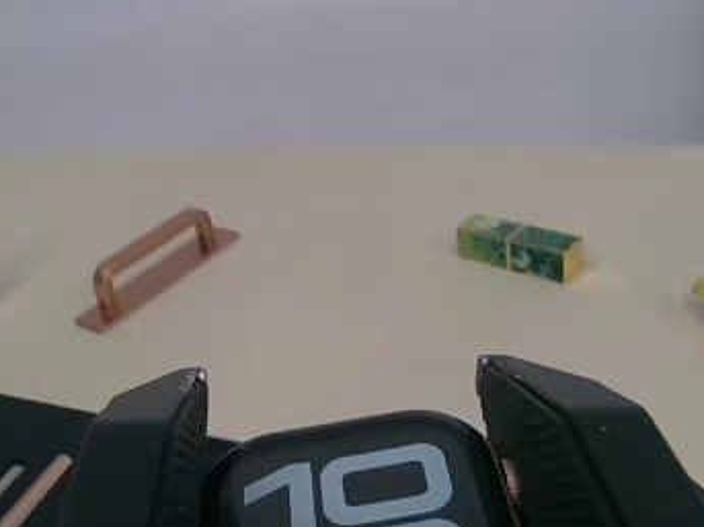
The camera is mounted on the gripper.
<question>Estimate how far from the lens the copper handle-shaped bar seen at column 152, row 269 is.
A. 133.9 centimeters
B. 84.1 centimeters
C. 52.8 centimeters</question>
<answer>C.</answer>
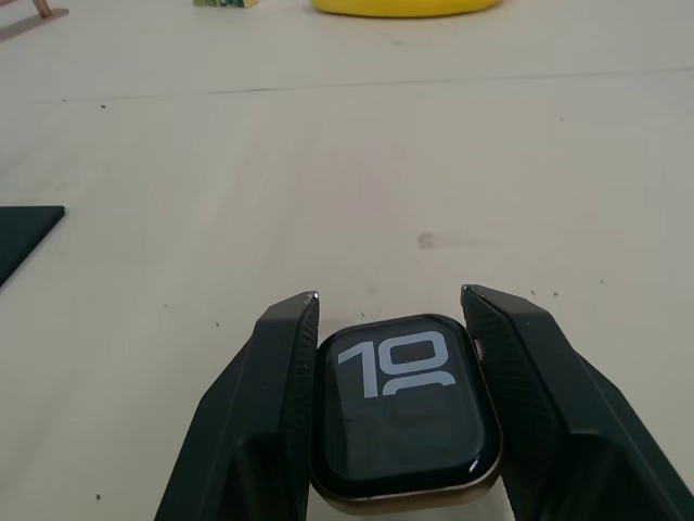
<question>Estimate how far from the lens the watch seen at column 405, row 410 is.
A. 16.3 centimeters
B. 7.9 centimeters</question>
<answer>B.</answer>
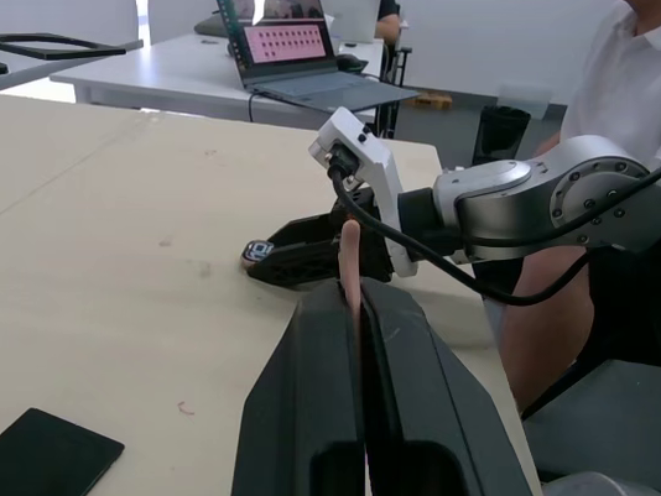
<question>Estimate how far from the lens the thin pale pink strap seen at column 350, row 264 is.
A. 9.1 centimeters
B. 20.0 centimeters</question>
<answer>A.</answer>
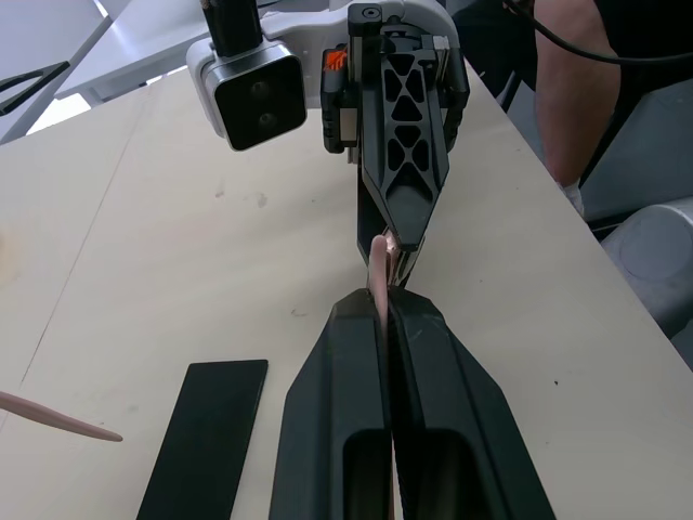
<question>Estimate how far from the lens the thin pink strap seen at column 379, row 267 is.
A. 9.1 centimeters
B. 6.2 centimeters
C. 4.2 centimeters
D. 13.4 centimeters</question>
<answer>A.</answer>
